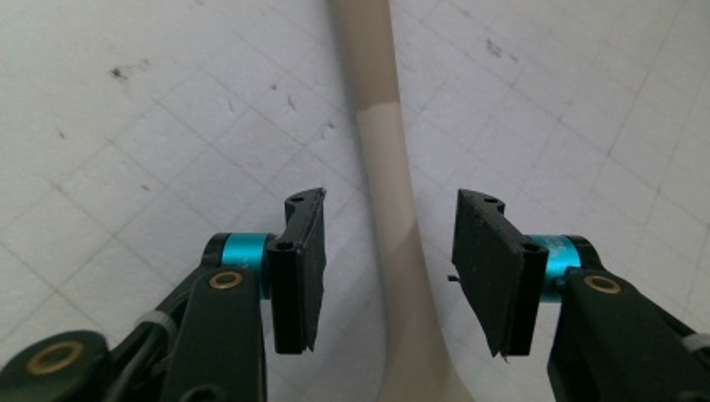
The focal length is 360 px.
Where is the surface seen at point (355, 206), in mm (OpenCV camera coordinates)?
(0, 2, 123)

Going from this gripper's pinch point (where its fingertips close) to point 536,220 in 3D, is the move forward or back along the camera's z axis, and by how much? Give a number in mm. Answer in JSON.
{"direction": "forward", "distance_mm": 19}

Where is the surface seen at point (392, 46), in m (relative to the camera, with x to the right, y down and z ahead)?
(0.015, -0.062, 0.146)

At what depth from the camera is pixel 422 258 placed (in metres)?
0.120

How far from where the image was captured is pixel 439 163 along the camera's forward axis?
0.134 m

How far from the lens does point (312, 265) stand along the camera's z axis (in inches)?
3.07

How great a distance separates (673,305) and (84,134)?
0.212 metres

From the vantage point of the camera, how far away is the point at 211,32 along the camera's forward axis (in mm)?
136

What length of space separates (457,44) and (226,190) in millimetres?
112

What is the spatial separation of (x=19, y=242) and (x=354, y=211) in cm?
9.8

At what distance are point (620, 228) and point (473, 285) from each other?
0.292 ft

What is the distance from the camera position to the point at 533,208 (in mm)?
135

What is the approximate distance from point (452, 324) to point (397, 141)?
6.5 centimetres

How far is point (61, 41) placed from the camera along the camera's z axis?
4.91 inches

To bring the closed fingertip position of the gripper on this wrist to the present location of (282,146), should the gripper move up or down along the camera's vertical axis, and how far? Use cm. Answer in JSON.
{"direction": "up", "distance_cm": 2.6}

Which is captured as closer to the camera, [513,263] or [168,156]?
[513,263]

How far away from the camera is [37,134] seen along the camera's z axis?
0.113 m

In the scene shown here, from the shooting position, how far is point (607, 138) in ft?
0.496

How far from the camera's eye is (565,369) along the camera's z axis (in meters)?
0.066

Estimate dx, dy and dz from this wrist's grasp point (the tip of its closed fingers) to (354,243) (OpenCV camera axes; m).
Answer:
(-0.010, 0.007, 0.006)

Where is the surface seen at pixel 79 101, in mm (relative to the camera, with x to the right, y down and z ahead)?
(-91, -33, 119)

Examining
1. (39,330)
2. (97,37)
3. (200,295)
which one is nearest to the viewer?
(200,295)

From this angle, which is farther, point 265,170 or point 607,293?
point 265,170

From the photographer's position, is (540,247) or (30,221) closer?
(540,247)

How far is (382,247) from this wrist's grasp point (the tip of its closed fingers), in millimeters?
9

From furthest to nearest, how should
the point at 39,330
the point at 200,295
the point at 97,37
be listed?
the point at 97,37
the point at 39,330
the point at 200,295

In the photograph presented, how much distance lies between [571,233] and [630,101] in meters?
0.075
